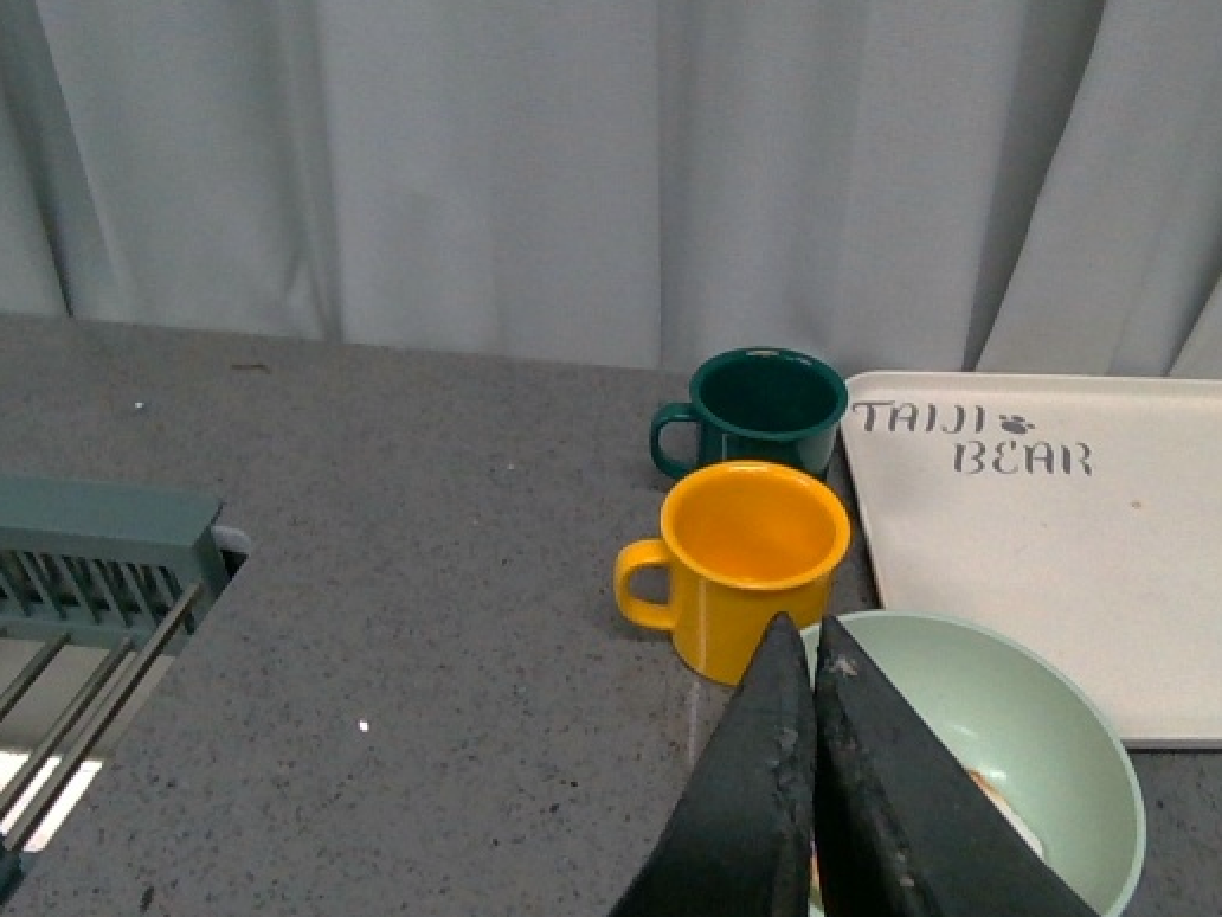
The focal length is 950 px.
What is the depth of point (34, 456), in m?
0.507
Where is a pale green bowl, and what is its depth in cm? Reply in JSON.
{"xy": [1055, 745], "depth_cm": 33.5}
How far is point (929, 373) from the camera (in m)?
0.586
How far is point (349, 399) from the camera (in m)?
0.563
